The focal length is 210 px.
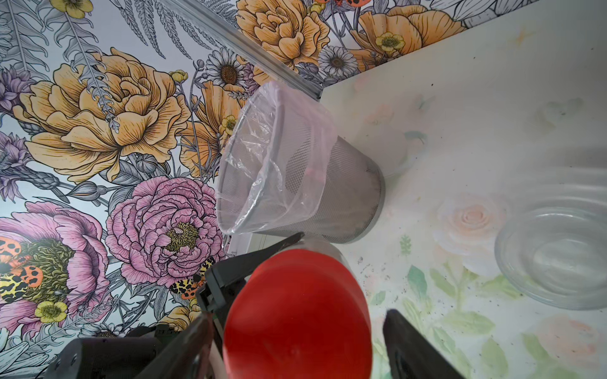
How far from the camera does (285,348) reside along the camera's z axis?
0.265 feet

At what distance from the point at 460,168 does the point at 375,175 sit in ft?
0.47

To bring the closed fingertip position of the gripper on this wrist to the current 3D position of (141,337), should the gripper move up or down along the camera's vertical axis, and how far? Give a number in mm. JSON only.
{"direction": "down", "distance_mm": 67}

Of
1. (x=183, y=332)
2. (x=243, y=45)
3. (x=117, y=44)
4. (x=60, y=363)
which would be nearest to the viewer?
(x=183, y=332)

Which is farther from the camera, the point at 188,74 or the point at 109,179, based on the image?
the point at 188,74

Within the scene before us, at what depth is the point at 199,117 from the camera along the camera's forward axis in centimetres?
64.7

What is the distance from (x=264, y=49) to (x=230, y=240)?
579 mm

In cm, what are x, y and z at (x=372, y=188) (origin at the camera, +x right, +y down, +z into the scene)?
(15.2, -1.8, 43.4)

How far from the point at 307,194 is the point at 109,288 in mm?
662

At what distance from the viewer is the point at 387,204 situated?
1.468 ft

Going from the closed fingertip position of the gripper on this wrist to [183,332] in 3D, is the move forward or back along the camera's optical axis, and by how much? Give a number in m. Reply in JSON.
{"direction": "back", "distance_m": 0.019}

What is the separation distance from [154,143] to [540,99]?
802 millimetres

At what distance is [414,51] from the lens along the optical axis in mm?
480

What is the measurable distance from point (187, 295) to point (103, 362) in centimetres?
62.6

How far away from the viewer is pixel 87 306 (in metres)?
0.58

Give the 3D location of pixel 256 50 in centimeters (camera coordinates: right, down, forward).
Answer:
(-13.1, -43.4, 66.7)

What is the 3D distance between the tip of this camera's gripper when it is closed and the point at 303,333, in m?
0.01

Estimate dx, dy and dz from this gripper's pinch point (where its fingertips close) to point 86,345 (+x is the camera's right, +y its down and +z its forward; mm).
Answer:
(-168, 57, 72)

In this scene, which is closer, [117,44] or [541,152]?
[541,152]

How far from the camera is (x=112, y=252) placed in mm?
588

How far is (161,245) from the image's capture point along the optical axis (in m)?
0.65

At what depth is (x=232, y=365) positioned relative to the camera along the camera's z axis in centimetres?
8.2

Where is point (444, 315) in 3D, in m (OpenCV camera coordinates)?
(0.223, 0.166, 0.323)

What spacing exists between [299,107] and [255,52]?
0.48m

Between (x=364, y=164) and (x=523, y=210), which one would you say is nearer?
(x=523, y=210)

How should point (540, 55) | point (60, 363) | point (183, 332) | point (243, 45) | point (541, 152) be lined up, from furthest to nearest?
1. point (243, 45)
2. point (540, 55)
3. point (541, 152)
4. point (60, 363)
5. point (183, 332)

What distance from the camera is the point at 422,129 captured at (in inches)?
16.75
